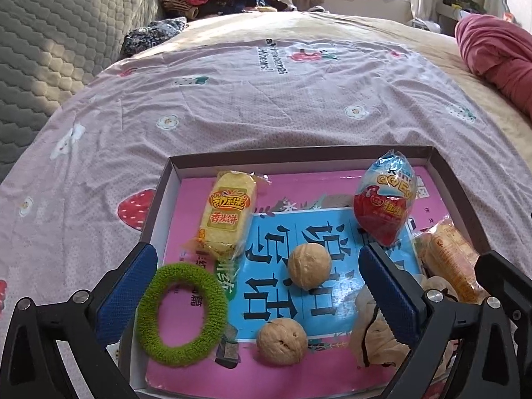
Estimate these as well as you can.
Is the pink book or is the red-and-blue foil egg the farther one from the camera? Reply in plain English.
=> Looks like the pink book.
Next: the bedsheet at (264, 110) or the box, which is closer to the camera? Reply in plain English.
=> It's the box.
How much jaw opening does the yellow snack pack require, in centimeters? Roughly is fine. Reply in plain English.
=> 4 centimetres wide.
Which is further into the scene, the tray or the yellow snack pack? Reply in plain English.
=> That would be the tray.
